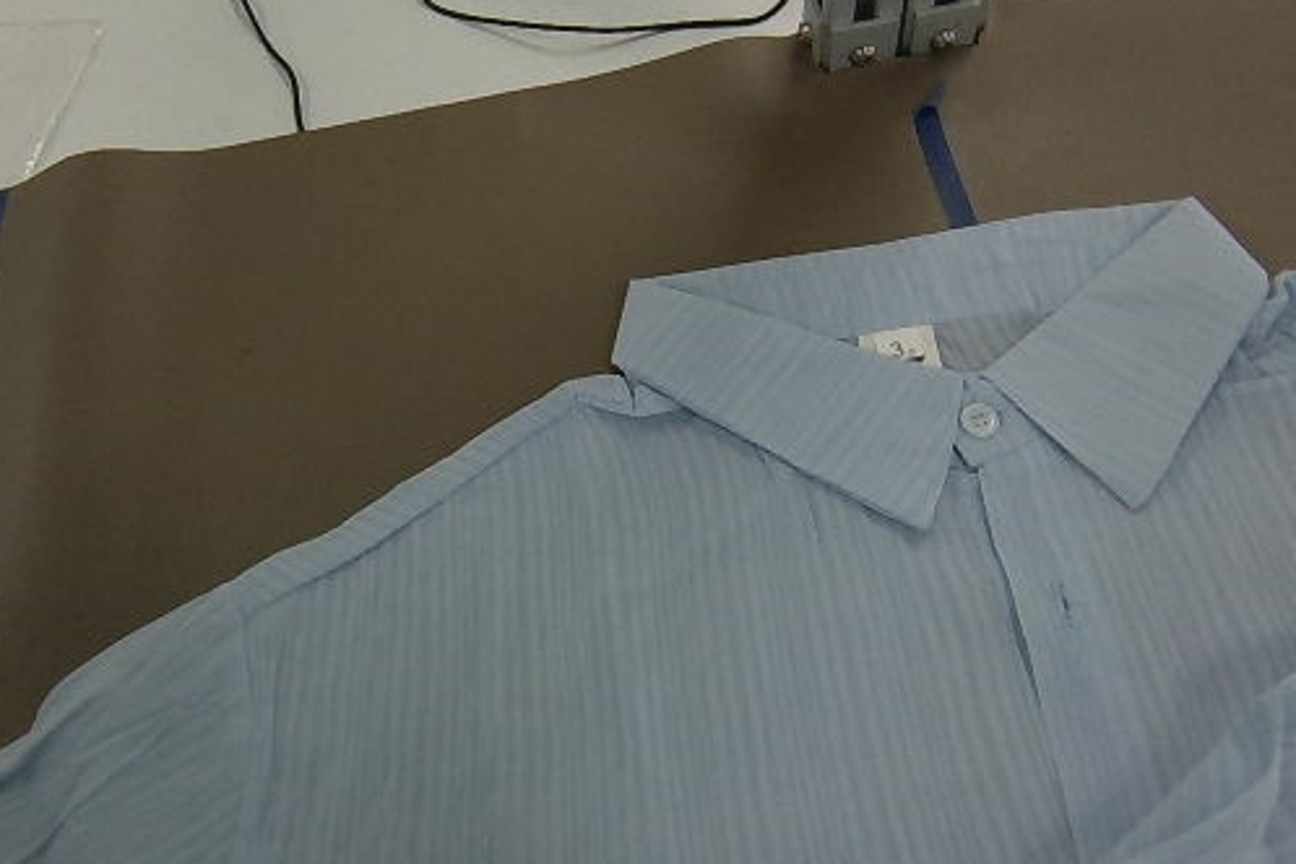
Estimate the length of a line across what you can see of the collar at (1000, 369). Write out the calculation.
Actual size ≈ 18.3 cm
Edges: (676, 401), (1236, 346)
Size in pixels = √((1236 - 676)² + (401 - 346)²) = 563 px
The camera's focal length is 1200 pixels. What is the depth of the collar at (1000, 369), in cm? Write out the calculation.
Distance from the camera = focal length × actual size / size in pixels = 1200 × 18.3 / 563 = 39.0 cm
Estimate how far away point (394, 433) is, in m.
0.437
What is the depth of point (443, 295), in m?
0.471
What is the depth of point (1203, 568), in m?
0.362
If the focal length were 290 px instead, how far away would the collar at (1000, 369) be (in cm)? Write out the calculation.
Distance from the camera = focal length × actual size / size in pixels = 290 × 18.3 / 563 = 9.4 cm
